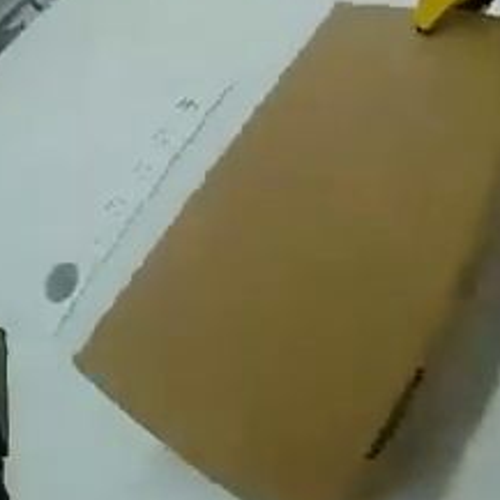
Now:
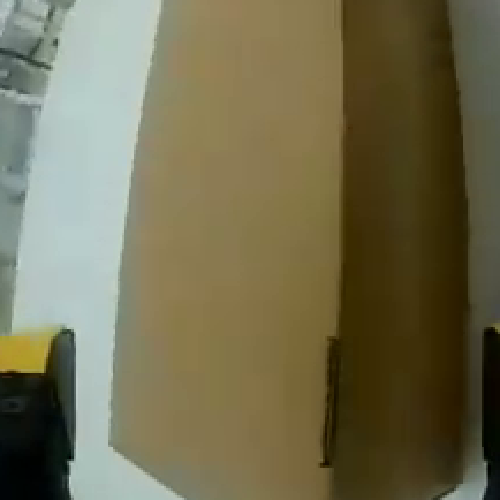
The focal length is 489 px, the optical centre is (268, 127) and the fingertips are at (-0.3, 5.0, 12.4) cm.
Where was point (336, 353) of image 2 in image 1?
[417, 380]
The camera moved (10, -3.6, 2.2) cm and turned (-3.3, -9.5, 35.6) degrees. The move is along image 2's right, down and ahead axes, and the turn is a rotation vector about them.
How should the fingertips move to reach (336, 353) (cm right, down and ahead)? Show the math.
Match in image 1: (417, 380)
Lens distortion: too large to triangulate
Depth ≈ 12.7 cm
Right of the camera ≈ 1.9 cm
Down from the camera ≈ 6.4 cm
From the fingertips = (right, down, depth) − fingertips = (1.9, 6.4, 12.7) − (-0.3, 5.0, 12.4) = (2.2, 1.4, 0.3) cm
Is that point where the fingertips would close? maybe
